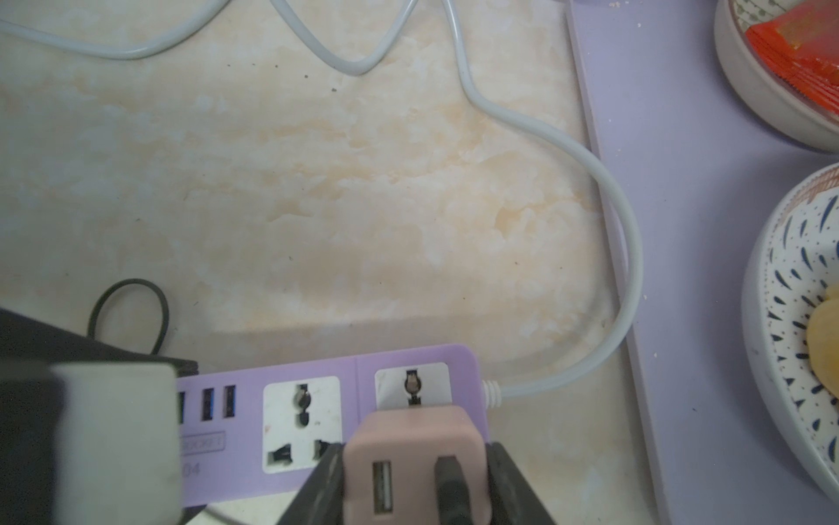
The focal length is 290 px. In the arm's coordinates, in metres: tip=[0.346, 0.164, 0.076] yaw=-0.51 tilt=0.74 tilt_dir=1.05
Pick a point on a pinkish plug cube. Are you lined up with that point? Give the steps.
Pinkish plug cube: pixel (413, 449)
Spot straight below the gripper: (417, 438)
Offset right in the picture ≈ -0.001 m
Offset up in the picture ≈ 0.000 m
Picture right, in the arm's axes = (cos(yaw), sin(yaw)) = (cos(-0.51), sin(-0.51)) = (0.873, -0.488)
Picture up, in the arm's axes = (-sin(yaw), cos(yaw)) = (0.488, 0.873)
Move = offset right * picture right + offset up * picture up = -0.001 * (0.873, -0.488) + 0.000 * (0.488, 0.873) = (-0.001, 0.000) m
New position = tip + move = (0.346, 0.164) + (-0.001, 0.000) = (0.345, 0.164) m
Distance to move = sqrt((-0.001)^2 + 0.000^2) = 0.001 m
Lined up (within 0.02 m)? 0.001 < 0.02, so yes
